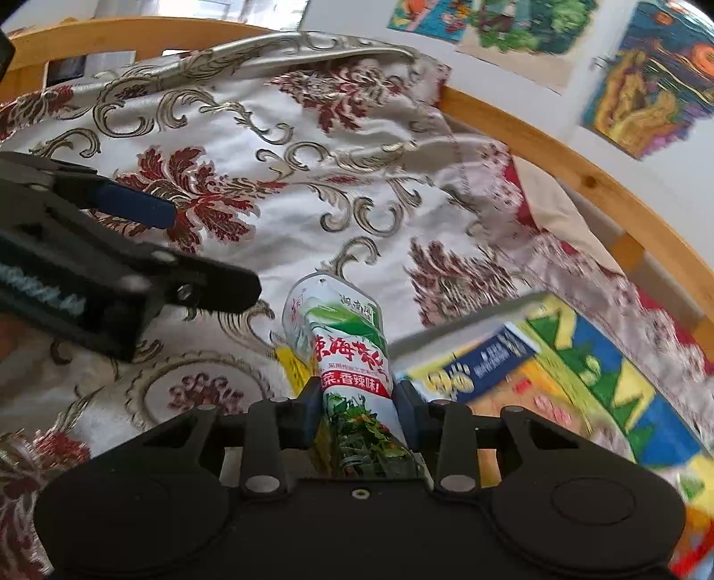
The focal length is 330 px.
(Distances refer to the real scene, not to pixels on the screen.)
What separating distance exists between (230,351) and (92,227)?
0.133 meters

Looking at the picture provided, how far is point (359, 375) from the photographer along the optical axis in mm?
135

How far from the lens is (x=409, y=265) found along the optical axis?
347 millimetres

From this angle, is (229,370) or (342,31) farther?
(342,31)

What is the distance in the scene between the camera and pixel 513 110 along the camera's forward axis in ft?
1.647

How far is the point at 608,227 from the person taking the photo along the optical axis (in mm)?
388

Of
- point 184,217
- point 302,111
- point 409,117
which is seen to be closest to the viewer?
point 184,217

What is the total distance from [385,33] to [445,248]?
2.270 ft

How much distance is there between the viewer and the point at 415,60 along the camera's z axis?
1.390ft

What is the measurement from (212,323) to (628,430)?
14.77 inches

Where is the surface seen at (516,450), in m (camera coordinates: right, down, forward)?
(0.035, 0.032, 0.065)

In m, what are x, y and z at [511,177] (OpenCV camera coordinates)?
(0.202, -0.175, 0.390)

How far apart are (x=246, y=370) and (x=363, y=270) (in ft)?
0.525

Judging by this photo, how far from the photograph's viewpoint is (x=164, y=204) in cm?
17.3

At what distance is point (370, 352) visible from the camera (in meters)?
0.147

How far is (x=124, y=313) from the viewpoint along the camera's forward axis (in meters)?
0.057

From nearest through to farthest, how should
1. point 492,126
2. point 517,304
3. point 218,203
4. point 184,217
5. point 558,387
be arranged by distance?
point 184,217 < point 218,203 < point 558,387 < point 517,304 < point 492,126

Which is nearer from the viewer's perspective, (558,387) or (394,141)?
(558,387)

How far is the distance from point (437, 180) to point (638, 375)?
360mm

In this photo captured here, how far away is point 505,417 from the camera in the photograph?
0.083 metres

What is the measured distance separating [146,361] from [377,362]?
13.4 cm

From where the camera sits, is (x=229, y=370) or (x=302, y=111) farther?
(x=302, y=111)

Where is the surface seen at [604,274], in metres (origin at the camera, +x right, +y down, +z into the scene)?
(0.313, -0.043, 0.344)
